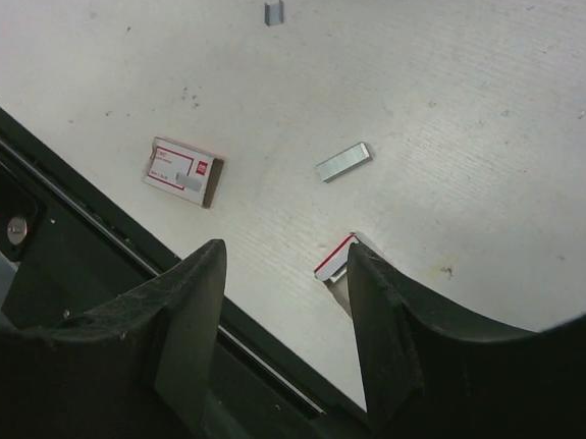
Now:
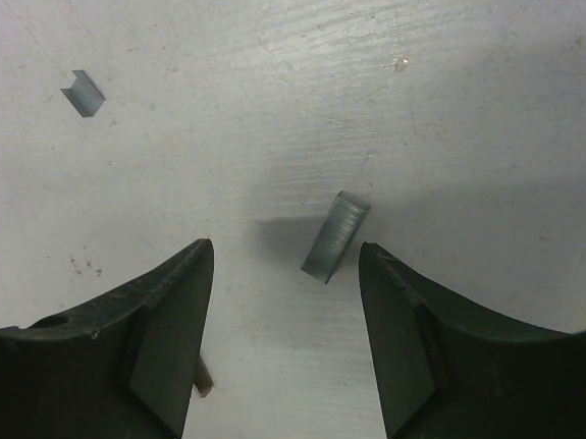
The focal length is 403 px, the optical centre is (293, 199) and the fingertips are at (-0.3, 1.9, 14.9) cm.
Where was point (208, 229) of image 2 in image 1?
[281, 121]
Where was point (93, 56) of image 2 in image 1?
[293, 0]
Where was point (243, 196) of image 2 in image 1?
[313, 115]
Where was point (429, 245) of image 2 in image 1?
[386, 194]
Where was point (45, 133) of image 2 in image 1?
[233, 16]
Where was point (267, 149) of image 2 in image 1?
[344, 100]
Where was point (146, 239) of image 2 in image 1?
[241, 104]
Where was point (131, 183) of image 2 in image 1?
[260, 72]
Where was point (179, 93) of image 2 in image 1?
[323, 46]
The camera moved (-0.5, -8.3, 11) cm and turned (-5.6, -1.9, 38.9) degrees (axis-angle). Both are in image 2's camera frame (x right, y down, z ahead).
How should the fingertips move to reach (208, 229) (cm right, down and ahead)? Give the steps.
In image 1: (281, 121)
Lens distortion: small
Without the rotation = (281, 121) rotated by (5.6, 1.9, -38.9) degrees = (233, 104)
Disparity in y = 104 - 229 = -125 px
Pixels from centre = 104 - 199 = -95 px
Depth = (focal length * move down - pixels from centre * move ahead) / disparity = (403 * (-8.3) - (-95) * 11) / (-125) = (-3344.9 - (-1045)) / (-125) = -2299.9 / (-125) = 18.4 cm
Right of the camera = (x - centre x) * depth / focal length = (208 - 293) * 18.4 / 403 = -3.9 cm
Down from the camera = (y - centre y) * depth / focal length = (229 - 199) * 18.4 / 403 = 1.4 cm
Offset = (right, down, depth) - fingertips = (-3.9, 1.4, 18.4) - (-0.3, 1.9, 14.9) = (-3.6, -0.5, 3.5) cm
Between the fingers? no
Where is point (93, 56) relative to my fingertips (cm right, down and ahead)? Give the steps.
In image 1: (293, 0)
Lens distortion: small
Without the rotation = (293, 0) rotated by (5.6, 1.9, -38.9) degrees = (162, -5)
Disparity in x = 162 - 93 = 69 px
Pixels from centre = 162 - 293 = -131 px
Depth = (focal length * move right - pixels from centre * move ahead) / disparity = (403 * (-0.5) - (-131) * 11) / 69 = (-201.5 - (-1441)) / 69 = 1239.5 / 69 = 18.0 cm
Right of the camera: about -9.1 cm
Down from the camera: about -6.5 cm
Offset = (right, down, depth) - fingertips = (-9.1, -6.5, 18.0) - (-0.3, 1.9, 14.9) = (-8.8, -8.4, 3.1) cm
Between the fingers? no
